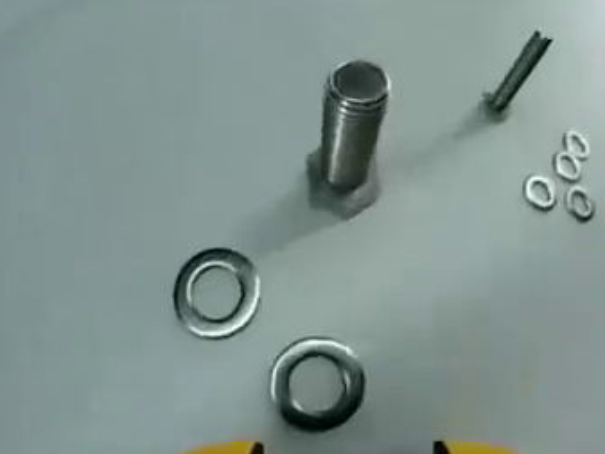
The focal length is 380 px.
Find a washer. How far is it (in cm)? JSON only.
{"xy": [216, 259], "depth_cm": 15.2}
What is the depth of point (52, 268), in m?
0.145
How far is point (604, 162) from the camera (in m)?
0.181
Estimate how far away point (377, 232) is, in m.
0.160
